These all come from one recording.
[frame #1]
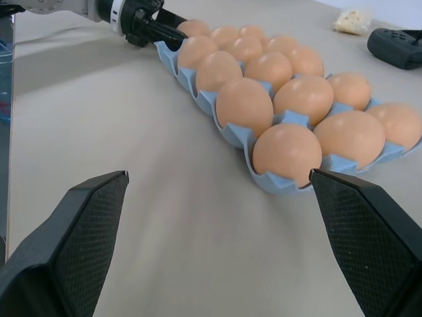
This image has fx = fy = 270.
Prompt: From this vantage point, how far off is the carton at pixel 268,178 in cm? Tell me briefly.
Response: Approximately 15.9 cm.

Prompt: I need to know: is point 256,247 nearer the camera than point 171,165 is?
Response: yep

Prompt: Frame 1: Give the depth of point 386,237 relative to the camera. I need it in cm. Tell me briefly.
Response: 6.3 cm.

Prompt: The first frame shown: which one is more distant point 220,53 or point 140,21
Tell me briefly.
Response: Point 140,21 is the more distant one.

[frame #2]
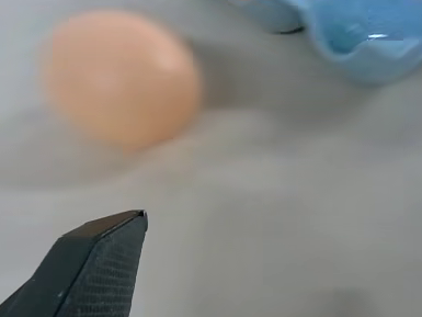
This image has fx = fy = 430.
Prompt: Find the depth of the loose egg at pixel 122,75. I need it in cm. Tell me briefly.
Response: 13.6 cm or so.

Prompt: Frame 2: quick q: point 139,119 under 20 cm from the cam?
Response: yep

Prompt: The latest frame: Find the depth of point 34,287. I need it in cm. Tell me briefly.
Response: The depth is 6.6 cm.

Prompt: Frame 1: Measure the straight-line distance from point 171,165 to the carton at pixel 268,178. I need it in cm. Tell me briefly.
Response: The distance is about 7.7 cm.

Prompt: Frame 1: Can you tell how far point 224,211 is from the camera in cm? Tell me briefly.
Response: It's about 17.6 cm away.

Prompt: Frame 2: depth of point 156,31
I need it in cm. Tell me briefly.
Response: The depth is 13.9 cm.

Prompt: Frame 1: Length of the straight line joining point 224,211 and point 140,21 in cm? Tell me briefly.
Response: The distance is about 25.3 cm.

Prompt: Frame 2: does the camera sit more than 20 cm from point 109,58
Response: nope

